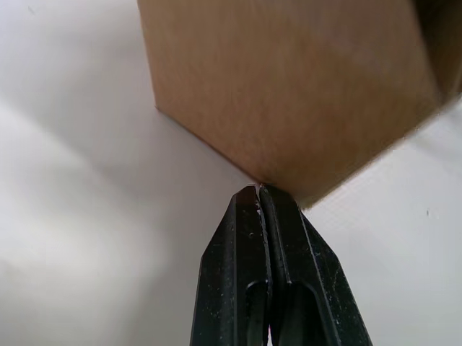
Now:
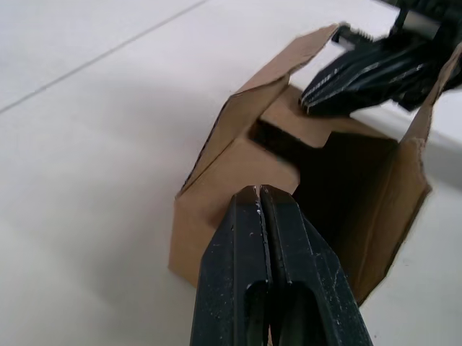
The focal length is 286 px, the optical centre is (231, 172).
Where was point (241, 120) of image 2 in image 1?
out of view
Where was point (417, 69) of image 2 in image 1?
out of view
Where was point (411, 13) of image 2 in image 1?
out of view
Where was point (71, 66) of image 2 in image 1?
out of view
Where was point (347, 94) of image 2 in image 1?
out of view
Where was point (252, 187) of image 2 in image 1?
on the gripper
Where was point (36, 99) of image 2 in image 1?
out of view
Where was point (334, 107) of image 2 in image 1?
out of view
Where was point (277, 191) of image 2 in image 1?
on the gripper
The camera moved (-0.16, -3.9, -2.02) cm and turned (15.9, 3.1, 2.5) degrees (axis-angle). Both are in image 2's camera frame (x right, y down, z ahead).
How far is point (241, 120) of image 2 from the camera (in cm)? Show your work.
Same point in image 1: out of view, so can't triangulate
Depth ≈ 12.4 cm
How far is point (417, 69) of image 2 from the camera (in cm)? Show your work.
Same point in image 1: out of view, so can't triangulate
Depth ≈ 13.9 cm
